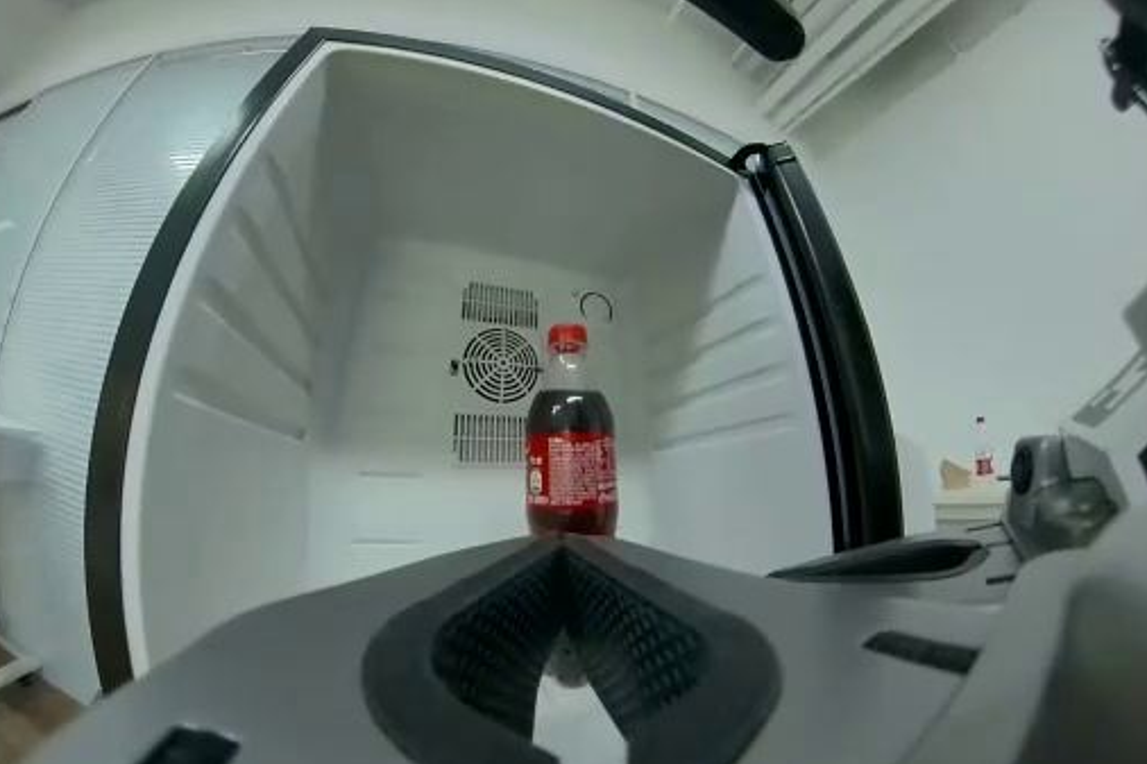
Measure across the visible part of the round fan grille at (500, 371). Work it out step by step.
Real size ≈ 7.9 cm
Endpoints: (500, 329), (500, 402)
Apparent size = 402 − 329 = 73 px
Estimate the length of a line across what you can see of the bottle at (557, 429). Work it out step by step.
Real size ≈ 5.5 cm
Endpoints: (527, 429), (613, 429)
Apparent size = 613 − 527 = 86 px
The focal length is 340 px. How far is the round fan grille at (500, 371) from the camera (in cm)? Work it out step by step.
Depth = focal length × real size ÷ apparent size = 340 × 7.9 ÷ 73 = 36.8 cm
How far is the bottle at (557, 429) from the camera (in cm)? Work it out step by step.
Depth = focal length × real size ÷ apparent size = 340 × 5.5 ÷ 86 = 21.7 cm
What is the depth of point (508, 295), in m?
0.387
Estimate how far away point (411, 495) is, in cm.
28.6
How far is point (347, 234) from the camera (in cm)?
28.8
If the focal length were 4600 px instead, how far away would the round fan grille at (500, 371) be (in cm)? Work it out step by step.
Depth = focal length × real size ÷ apparent size = 4600 × 7.9 ÷ 73 = 497.8 cm
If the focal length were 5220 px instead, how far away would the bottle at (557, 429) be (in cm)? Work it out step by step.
Depth = focal length × real size ÷ apparent size = 5220 × 5.5 ÷ 86 = 333.8 cm
